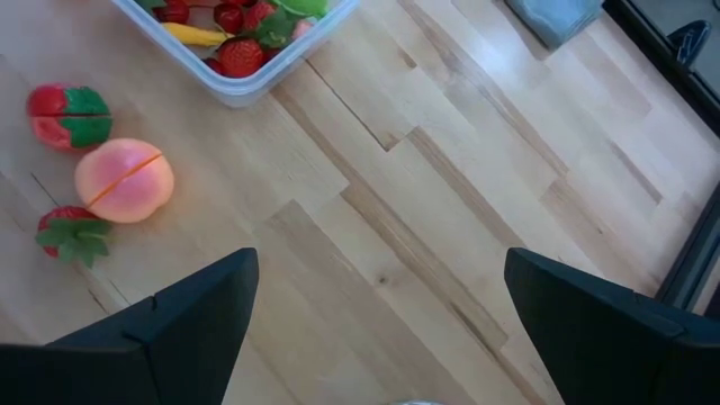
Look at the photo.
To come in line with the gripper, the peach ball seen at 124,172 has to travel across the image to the right.
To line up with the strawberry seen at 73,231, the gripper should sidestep left.
